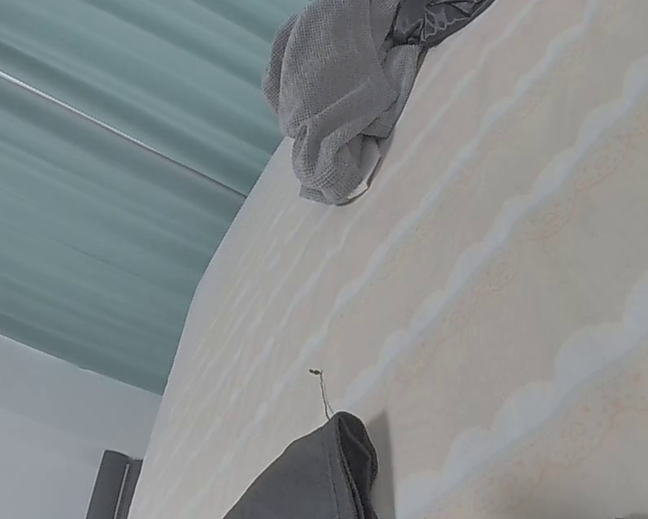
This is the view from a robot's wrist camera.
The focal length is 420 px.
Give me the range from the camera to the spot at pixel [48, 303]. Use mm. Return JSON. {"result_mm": 2167}
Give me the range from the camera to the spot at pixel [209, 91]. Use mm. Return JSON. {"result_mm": 1548}
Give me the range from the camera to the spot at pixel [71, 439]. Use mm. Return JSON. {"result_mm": 2203}
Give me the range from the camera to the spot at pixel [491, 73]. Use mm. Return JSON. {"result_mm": 246}
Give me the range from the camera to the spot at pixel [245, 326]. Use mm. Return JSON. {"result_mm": 524}
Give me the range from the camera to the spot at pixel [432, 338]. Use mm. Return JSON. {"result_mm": 177}
